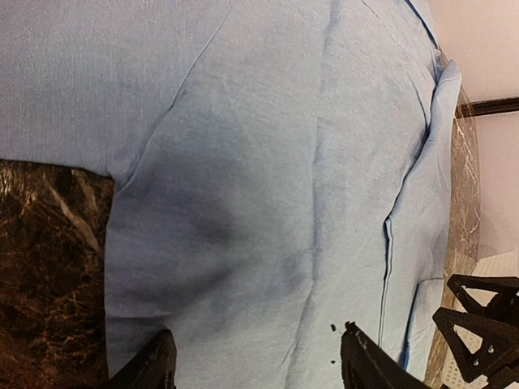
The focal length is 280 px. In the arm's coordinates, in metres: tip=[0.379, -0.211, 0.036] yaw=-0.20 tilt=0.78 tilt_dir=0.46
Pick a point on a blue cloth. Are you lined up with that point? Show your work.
Blue cloth: at (258, 130)
Spot straight below the gripper: (231, 326)
Offset right in the image: about 0.015 m
Offset up in the image: about 0.083 m
Image right, in the arm's axes = (cos(yaw), sin(yaw)) = (cos(-0.20), sin(-0.20)) = (0.980, -0.199)
Image up, in the arm's axes = (-sin(yaw), cos(yaw)) = (0.199, 0.980)
Move = offset right * image right + offset up * image up = 0.015 * (0.980, -0.199) + 0.083 * (0.199, 0.980) = (0.031, 0.078) m
Goal = tip + move = (0.379, -0.211) + (0.031, 0.078) = (0.410, -0.133) m
Distance to move = sqrt(0.031^2 + 0.078^2) = 0.084 m
Lined up (within 0.02 m)? 0.084 >= 0.02, so no
